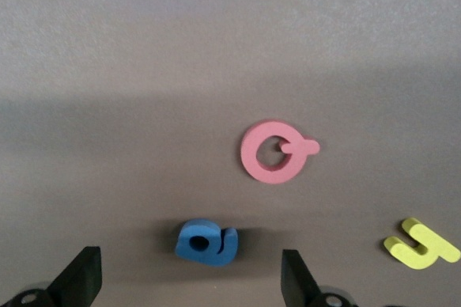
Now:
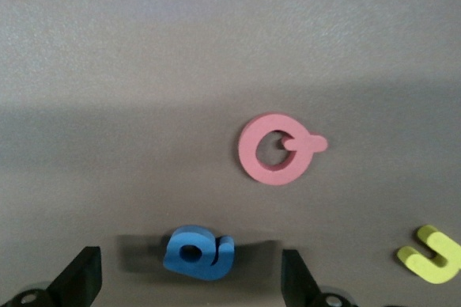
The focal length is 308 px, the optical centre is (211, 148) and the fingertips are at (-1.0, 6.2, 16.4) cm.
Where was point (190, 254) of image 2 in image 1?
[198, 242]
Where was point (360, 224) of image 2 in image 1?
[350, 217]
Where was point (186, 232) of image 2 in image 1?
[194, 225]
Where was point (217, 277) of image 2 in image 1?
[223, 264]
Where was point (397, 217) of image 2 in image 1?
[383, 210]
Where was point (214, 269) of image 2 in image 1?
[220, 257]
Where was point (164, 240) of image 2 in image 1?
[175, 231]
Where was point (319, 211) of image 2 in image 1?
[314, 206]
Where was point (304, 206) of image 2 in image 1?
[300, 201]
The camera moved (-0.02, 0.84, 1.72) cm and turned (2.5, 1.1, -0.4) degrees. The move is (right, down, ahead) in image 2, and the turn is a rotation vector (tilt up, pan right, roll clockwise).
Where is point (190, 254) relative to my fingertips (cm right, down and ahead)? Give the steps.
Match in image 1: (198, 242)
Lens distortion: small
With the camera's turn undone = (198, 242) rotated by (-2.5, -1.1, 0.4) degrees = (191, 257)
Shift in y = 257 − 254 = 3 px, too small to triangulate
Depth by eye ≈ 15.2 cm
Right of the camera = (x − centre x) × depth ÷ focal length = (190 − 211) × 15.2 ÷ 308 = -1.0 cm
Down from the camera = (y − centre y) × depth ÷ focal length = (254 − 148) × 15.2 ÷ 308 = 5.2 cm
From the fingertips = (right, down, depth) − fingertips = (-1.0, 5.2, 15.2) − (-1.0, 6.2, 16.4) = (0.0, -1.0, -1.2) cm
Between the fingers? maybe
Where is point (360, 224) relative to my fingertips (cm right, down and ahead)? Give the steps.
Match in image 1: (350, 217)
Lens distortion: small
With the camera's turn undone = (350, 217) rotated by (-2.5, -1.1, 0.4) degrees = (344, 232)
Shift in x = 344 − 360 = -16 px
Pixels from centre = 344 − 211 = 133 px
Depth = (focal length × move right − pixels from centre × move ahead) ÷ shift = (308 × (-0.02) − 133 × 1.72) ÷ (-16) = (-6.16 − 228.76) ÷ (-16) = -234.92 ÷ (-16) = 14.7 cm
Right of the camera = (x − centre x) × depth ÷ focal length = (360 − 211) × 14.7 ÷ 308 = 7.1 cm
Down from the camera = (y − centre y) × depth ÷ focal length = (224 − 148) × 14.7 ÷ 308 = 3.6 cm
From the fingertips = (right, down, depth) − fingertips = (7.1, 3.6, 14.7) − (-1.0, 6.2, 16.4) = (8.1, -2.6, -1.7) cm
Between the fingers? no
